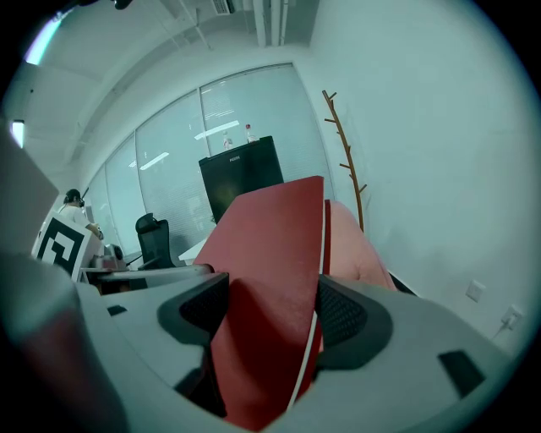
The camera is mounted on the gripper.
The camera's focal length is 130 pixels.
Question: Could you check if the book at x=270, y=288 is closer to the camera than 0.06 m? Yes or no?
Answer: No.

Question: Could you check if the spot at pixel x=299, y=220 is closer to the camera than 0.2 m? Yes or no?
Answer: Yes.

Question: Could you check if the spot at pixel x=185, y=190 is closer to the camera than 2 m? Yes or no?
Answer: Yes.

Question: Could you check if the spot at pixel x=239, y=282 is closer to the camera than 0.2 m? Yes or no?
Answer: Yes.

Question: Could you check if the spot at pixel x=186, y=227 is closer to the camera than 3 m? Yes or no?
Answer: Yes.

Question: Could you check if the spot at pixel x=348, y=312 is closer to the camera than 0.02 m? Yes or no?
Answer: No.

